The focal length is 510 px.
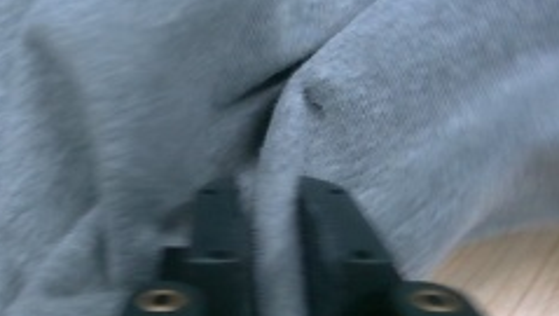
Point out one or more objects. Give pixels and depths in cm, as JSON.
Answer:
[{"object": "cloth", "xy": [190, 62], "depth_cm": 11.1}]

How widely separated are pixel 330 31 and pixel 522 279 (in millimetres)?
74

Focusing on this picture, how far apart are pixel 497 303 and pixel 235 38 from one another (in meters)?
0.085

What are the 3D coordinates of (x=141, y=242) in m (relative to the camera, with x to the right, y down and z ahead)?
(-0.027, 0.017, 0.097)

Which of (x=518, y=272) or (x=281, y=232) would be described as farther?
(x=518, y=272)

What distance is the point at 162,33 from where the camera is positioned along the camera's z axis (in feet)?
0.361

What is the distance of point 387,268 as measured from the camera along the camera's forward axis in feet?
0.248

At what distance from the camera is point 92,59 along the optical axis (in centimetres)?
10.6

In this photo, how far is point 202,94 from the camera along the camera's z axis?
11.2 cm

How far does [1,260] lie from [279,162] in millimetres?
61

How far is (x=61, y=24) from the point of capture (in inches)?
4.52

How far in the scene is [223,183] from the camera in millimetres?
106

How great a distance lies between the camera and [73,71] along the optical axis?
0.353 feet

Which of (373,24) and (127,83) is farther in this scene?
(373,24)

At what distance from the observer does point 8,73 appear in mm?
123

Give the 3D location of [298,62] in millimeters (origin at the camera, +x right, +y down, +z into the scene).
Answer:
(4, -23, 125)
